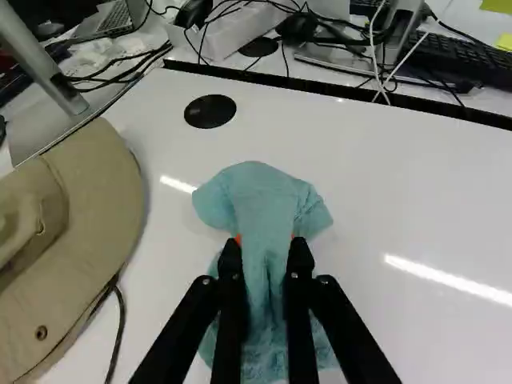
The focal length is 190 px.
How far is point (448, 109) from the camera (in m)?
0.295
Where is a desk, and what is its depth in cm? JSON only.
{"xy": [384, 193], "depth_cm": 22.7}
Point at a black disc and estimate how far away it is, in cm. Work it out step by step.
Position in the image: (210, 110)
Opposite edges: (184, 112), (235, 112)
Span in the image = 235 − 184 = 51 px
Actual span ≈ 8.6 cm
Distance = focal length × actual span / span in the image = 190 × 8.6 / 51 = 32.0 cm
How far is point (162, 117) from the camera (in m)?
0.314
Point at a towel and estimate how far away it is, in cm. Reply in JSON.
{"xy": [268, 201], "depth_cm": 15.0}
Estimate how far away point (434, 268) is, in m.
0.184
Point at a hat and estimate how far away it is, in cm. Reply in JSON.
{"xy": [81, 241], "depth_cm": 19.1}
